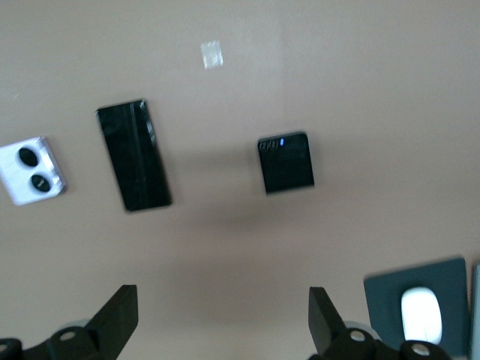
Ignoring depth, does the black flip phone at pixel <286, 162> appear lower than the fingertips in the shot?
No
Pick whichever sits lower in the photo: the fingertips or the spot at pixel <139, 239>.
The fingertips
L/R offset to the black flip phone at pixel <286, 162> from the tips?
Right by 7.3 cm
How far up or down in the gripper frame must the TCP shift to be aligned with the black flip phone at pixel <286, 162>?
Up by 7.0 cm
